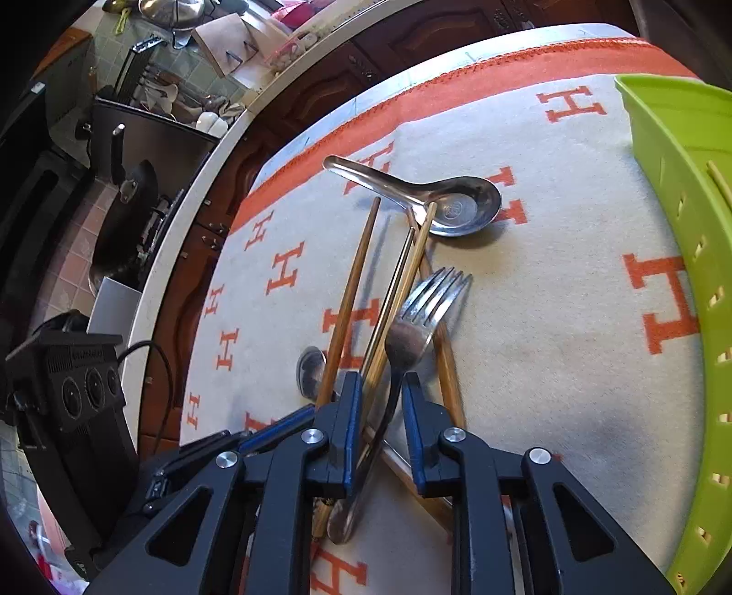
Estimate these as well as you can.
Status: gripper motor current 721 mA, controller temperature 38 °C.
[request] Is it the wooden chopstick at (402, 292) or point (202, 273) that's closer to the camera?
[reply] the wooden chopstick at (402, 292)
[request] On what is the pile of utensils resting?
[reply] On a patterned cloth.
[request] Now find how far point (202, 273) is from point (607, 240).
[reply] approximately 70.4 cm
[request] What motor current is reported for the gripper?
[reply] 721 mA.
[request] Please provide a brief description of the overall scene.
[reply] A black robotic gripper is positioned over a pile of metal cutlery and wooden chopsticks on a light cloth decorated with orange letter H motifs. A bright green plastic container stands at the right. A kitchen with dark wooden cabinets and assorted cookware is visible in the background.
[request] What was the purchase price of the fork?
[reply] The price of the fork cannot be determined from the photo.
